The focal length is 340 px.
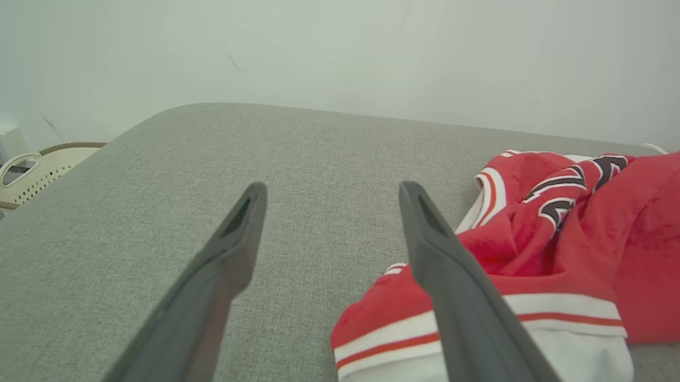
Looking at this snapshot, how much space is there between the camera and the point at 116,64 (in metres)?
0.607

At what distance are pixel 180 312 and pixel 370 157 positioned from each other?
11.21 inches

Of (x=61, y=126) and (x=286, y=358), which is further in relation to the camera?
(x=61, y=126)

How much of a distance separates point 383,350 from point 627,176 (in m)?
0.205

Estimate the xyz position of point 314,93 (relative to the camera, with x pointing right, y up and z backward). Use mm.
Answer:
(-49, 183, -609)

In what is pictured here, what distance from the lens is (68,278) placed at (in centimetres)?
21.0

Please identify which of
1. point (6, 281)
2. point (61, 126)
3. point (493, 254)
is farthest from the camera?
point (61, 126)

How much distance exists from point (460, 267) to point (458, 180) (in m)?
0.253

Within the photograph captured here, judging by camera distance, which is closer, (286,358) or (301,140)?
(286,358)

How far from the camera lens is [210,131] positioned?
376mm

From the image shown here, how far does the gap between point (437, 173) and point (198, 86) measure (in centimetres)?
50.6

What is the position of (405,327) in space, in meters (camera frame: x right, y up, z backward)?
(0.027, -0.058, -0.148)

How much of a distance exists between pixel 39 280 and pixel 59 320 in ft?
0.137

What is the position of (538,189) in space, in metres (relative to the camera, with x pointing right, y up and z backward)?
(0.121, 0.001, -0.209)

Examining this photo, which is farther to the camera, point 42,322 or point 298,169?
point 298,169

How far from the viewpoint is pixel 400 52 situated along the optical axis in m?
0.561

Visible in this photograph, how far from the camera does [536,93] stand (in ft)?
1.925

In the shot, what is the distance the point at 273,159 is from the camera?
0.322m

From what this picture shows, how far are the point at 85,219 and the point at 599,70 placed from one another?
29.37 inches

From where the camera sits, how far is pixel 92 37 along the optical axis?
58.2 centimetres

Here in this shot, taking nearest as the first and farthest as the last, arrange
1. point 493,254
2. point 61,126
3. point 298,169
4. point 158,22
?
point 493,254 → point 298,169 → point 158,22 → point 61,126

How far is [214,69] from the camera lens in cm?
59.9

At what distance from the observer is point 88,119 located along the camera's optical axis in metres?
0.674
